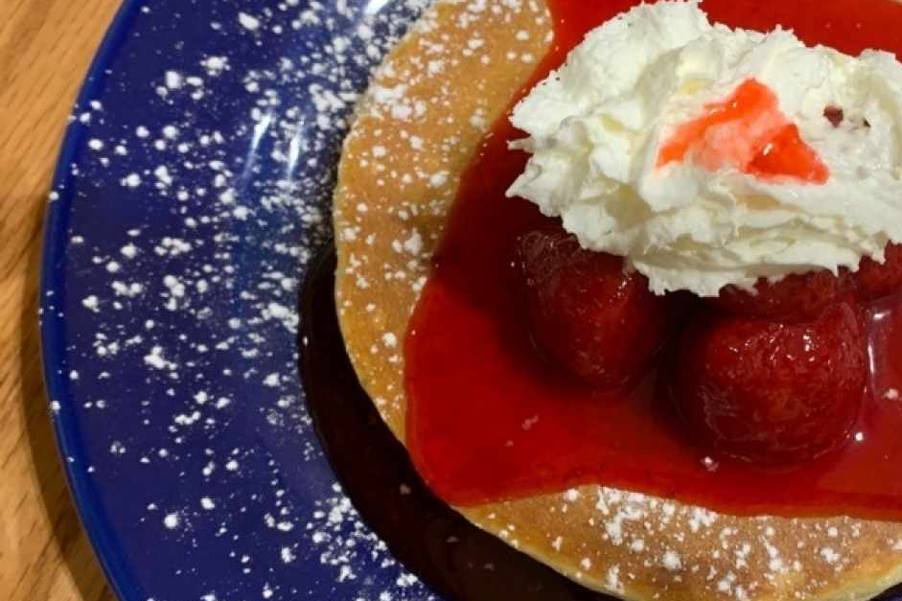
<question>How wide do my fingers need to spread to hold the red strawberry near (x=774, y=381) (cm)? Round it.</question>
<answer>3</answer>
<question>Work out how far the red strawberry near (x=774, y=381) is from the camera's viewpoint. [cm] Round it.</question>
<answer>28</answer>
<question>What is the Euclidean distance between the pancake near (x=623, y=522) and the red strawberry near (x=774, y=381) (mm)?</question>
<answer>40</answer>
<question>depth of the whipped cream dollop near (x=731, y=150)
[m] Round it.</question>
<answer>0.27</answer>
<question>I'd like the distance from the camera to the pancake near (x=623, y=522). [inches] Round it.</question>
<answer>12</answer>
